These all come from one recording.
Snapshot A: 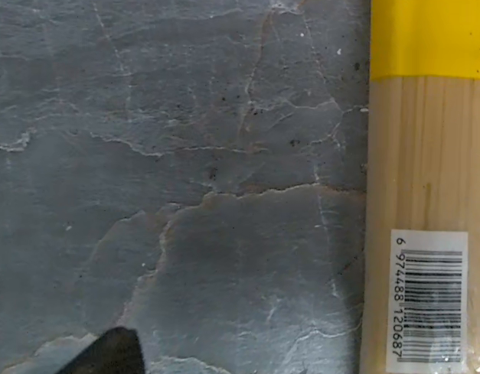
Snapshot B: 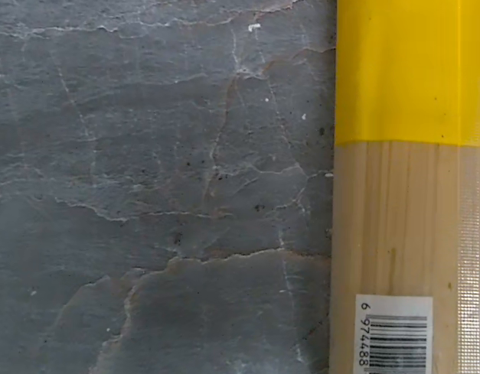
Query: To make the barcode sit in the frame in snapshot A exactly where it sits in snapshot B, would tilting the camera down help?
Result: no
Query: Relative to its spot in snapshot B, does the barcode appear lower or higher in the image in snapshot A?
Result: higher
